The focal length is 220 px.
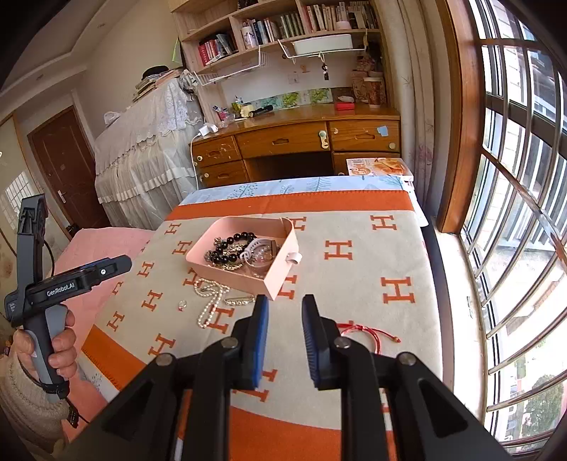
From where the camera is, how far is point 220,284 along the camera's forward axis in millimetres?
354

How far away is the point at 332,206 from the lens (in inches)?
17.56

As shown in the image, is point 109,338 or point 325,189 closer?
point 109,338

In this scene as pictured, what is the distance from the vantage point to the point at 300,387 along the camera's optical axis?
0.211 metres

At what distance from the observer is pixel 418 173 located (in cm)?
84.9

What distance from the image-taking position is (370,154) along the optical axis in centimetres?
90.7

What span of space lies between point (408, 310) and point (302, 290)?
6.11 inches

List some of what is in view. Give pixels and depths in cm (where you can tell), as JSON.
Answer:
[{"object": "red cord bracelet", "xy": [358, 332]}, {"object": "pearl necklace", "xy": [214, 300]}, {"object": "black bead bracelet", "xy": [230, 248]}, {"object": "red stone", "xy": [181, 305], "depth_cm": 34.0}, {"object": "pink tray", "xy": [280, 270], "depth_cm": 31.8}, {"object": "window", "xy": [514, 177]}]

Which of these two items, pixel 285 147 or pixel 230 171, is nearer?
pixel 285 147

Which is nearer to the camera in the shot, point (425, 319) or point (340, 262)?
point (425, 319)

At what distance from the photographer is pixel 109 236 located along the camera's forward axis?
3.126 ft

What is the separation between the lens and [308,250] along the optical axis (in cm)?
37.0

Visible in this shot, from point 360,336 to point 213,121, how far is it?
1561 mm

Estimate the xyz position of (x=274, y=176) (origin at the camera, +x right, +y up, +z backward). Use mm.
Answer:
(-70, 457, -1411)

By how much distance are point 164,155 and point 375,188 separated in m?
1.264

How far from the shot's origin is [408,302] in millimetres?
253

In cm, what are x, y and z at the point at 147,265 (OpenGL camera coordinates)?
(-33.3, -5.2, -45.1)

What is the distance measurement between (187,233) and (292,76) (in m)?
1.315
